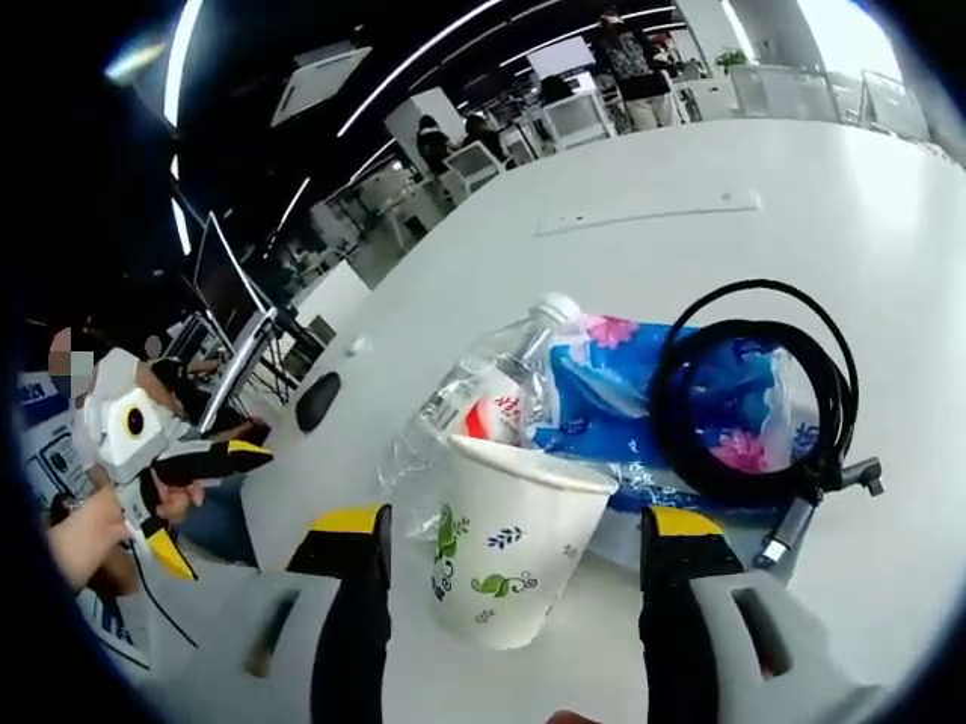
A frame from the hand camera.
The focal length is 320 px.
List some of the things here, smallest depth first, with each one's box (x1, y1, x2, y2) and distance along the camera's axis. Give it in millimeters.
white paper cup: [430, 436, 617, 650]; 94 mm
blue tissue pack: [528, 315, 780, 510]; 161 mm
clear plastic bottle: [379, 293, 581, 535]; 163 mm
black computer mouse: [296, 373, 341, 433]; 380 mm
computer monitor: [198, 309, 278, 434]; 422 mm
white office chair: [543, 92, 616, 151]; 1810 mm
white office chair: [445, 140, 506, 195]; 2476 mm
white office chair: [500, 125, 537, 166]; 2888 mm

